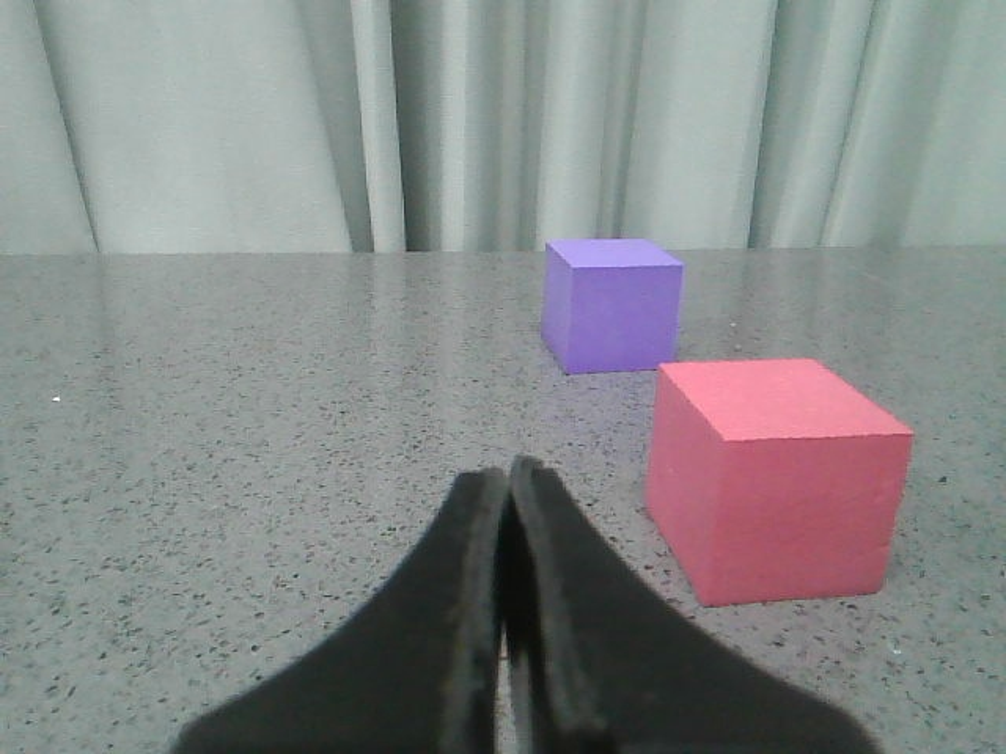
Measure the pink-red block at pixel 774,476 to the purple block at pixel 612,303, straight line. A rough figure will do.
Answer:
184 mm.
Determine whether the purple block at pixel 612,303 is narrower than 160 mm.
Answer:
Yes.
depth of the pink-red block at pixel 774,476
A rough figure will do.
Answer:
229 mm.
